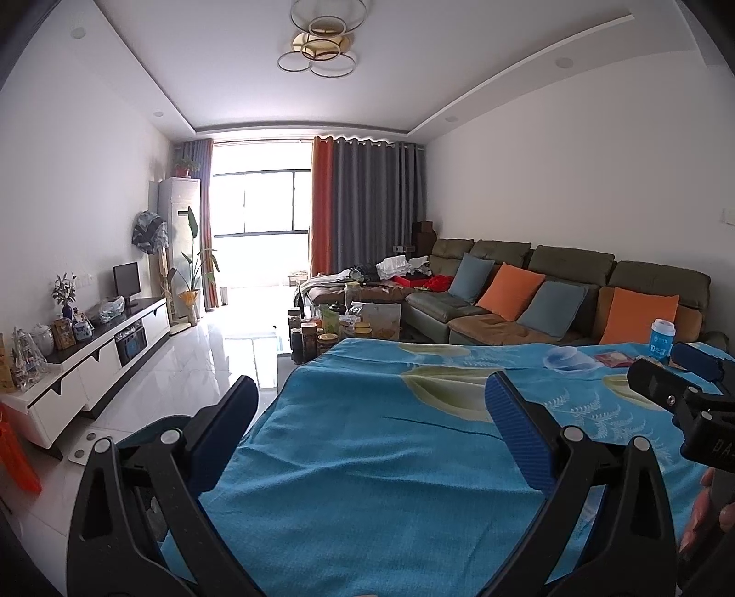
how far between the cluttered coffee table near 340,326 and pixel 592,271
5.2 feet
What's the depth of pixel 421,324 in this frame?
7.4 feet
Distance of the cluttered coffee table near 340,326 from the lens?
4.0 feet
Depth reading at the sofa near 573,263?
5.1 feet
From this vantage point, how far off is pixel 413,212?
13.0 feet
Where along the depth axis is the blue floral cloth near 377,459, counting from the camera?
0.7 feet
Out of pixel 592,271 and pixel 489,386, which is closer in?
pixel 489,386
